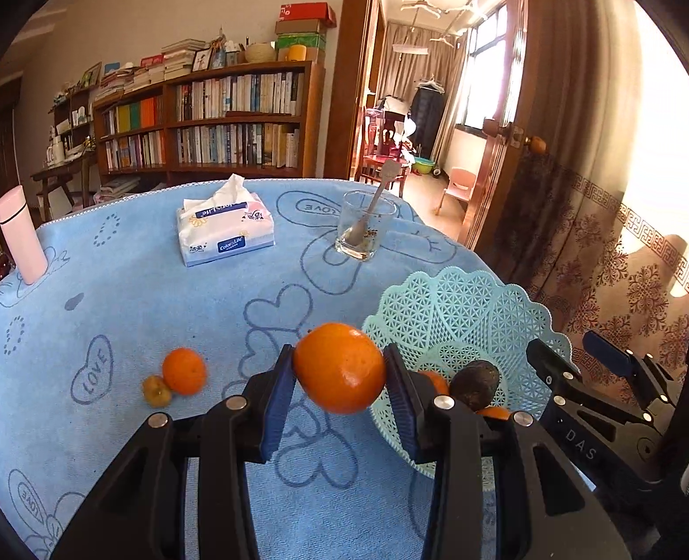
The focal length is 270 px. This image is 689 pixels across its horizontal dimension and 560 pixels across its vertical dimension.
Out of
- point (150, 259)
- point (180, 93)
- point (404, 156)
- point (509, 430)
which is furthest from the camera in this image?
point (404, 156)

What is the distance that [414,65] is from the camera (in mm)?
3586

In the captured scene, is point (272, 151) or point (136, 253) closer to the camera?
point (136, 253)

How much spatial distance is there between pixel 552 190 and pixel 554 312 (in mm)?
441

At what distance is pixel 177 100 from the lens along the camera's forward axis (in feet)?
3.353

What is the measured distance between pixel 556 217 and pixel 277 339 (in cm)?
94.3

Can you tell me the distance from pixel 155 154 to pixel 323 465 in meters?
1.777

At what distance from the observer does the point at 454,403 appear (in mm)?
75

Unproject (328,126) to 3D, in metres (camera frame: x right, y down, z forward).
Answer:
(-0.079, -0.773, 1.211)

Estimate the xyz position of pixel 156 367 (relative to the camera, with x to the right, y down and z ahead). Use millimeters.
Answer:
(-175, 81, 199)

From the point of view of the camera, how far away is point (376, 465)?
0.170 m

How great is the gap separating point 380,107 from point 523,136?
4378mm

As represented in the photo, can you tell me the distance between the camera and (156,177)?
53.48 inches

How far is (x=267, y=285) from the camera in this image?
0.299 meters

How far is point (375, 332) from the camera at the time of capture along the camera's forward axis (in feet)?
0.743

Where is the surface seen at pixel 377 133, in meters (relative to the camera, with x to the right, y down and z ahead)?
(0.368, -1.605, 2.657)

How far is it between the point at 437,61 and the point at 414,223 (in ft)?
16.585

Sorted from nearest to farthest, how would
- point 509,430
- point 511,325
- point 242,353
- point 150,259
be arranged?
point 509,430 → point 242,353 → point 511,325 → point 150,259

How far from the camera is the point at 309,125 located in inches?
41.08

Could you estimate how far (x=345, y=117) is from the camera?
117.2cm

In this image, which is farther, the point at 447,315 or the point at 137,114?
the point at 137,114

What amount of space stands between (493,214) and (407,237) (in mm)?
393

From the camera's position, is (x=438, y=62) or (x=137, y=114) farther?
(x=438, y=62)
